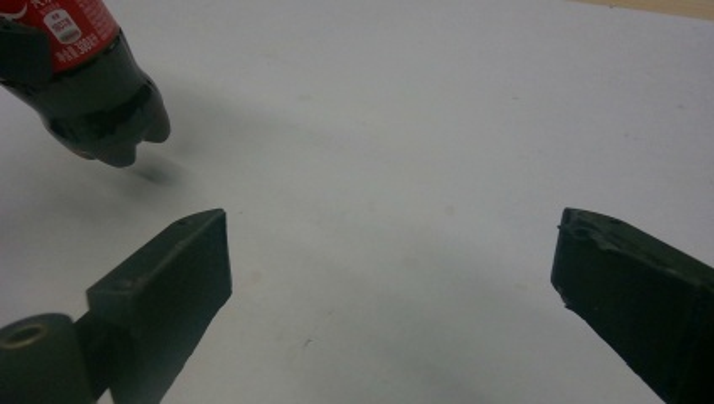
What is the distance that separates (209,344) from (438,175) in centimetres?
16.5

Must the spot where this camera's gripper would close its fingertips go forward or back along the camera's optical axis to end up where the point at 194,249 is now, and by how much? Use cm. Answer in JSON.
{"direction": "back", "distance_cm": 3.5}

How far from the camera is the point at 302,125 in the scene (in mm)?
279

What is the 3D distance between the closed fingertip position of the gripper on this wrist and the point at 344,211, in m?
0.118

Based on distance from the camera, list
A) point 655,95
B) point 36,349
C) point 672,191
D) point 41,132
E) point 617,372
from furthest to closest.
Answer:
point 41,132, point 655,95, point 672,191, point 617,372, point 36,349

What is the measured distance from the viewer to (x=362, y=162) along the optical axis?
0.251 meters

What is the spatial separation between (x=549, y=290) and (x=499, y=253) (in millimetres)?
31

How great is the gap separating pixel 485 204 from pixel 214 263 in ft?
0.579

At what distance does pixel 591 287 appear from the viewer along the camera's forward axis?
79 millimetres

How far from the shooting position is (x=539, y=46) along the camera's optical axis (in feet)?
1.009

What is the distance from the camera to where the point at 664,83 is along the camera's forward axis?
267 mm

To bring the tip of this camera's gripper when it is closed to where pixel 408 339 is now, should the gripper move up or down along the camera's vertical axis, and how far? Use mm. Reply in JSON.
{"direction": "down", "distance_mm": 62}

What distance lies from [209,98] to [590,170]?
0.292 meters

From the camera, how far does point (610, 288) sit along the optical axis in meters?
0.075

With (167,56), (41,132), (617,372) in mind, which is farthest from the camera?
(167,56)

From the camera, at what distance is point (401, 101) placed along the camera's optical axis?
0.283 m

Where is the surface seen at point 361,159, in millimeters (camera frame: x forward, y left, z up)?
(253, -3, 29)

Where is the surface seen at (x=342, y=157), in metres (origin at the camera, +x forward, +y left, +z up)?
(0.255, 0.010, 0.031)

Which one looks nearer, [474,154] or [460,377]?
[460,377]

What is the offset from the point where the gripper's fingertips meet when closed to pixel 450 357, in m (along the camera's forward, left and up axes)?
(0.062, -0.036, -0.068)

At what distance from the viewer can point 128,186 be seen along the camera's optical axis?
260 millimetres

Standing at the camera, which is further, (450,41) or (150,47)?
(150,47)

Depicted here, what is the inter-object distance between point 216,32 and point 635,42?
1.255ft

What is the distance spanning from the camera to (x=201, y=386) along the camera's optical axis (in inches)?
6.98

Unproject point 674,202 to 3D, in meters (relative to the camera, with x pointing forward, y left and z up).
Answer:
(0.210, -0.184, -0.001)

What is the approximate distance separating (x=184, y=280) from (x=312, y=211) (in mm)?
158

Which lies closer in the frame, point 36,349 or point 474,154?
point 36,349
